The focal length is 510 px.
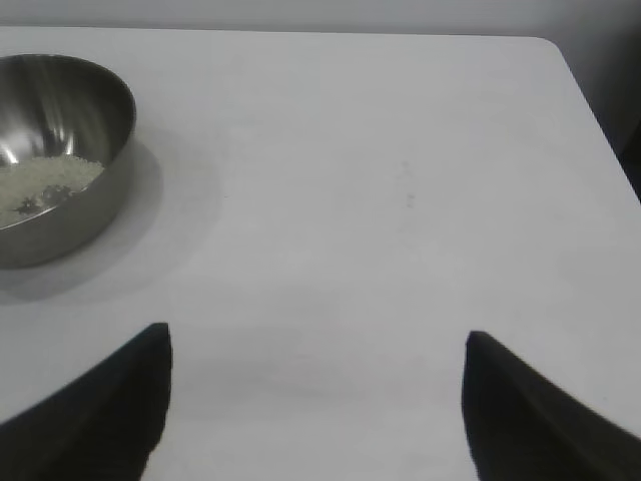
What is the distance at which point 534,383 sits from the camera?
97 millimetres

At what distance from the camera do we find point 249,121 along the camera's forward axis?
566 millimetres

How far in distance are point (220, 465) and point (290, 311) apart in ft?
0.40

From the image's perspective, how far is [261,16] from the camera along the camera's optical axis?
2.355 ft

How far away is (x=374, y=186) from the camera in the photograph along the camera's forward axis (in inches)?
19.65

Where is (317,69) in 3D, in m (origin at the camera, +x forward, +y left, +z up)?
(0.637, 0.007, 0.198)

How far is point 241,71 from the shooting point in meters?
0.63

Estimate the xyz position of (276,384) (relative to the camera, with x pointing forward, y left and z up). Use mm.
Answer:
(364, 33, -109)

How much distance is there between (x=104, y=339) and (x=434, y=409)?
0.24 metres

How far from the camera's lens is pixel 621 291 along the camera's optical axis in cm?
42.1

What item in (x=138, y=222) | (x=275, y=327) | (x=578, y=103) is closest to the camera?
(x=275, y=327)

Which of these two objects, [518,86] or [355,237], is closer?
[355,237]

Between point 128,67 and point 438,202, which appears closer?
point 438,202

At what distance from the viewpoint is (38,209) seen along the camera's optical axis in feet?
1.52

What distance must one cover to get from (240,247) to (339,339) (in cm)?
12.3

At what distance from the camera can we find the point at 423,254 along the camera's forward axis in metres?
0.44

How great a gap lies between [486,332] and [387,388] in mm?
90

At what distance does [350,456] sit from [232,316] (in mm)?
136

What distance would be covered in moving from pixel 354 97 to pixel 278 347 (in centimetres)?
33.1

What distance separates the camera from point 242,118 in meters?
0.57

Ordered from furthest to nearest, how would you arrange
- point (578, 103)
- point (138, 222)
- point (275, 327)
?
1. point (578, 103)
2. point (138, 222)
3. point (275, 327)

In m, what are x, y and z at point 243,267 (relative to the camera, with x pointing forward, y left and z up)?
(0.432, 0.067, -0.032)

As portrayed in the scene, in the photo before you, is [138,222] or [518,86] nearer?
[138,222]
